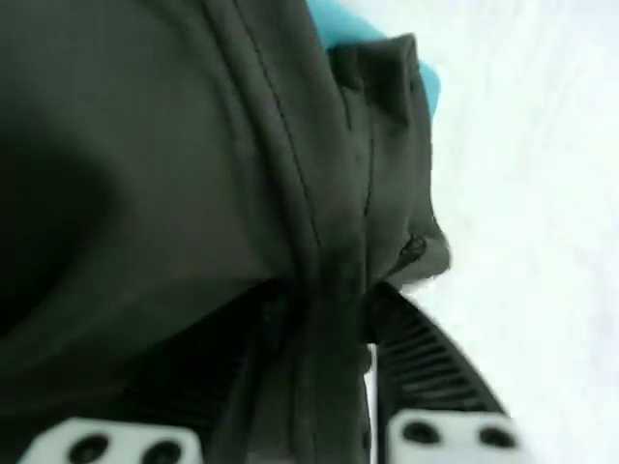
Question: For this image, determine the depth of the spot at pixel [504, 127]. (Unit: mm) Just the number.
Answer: 132

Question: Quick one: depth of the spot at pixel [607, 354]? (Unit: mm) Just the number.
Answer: 151

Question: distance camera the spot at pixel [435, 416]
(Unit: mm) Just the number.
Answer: 78

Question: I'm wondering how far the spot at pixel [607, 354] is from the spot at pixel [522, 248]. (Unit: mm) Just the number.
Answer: 51

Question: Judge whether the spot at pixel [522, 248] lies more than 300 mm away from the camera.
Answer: No.

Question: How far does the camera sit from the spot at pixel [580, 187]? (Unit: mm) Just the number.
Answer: 136

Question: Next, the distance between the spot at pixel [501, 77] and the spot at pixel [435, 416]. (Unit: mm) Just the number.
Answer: 99

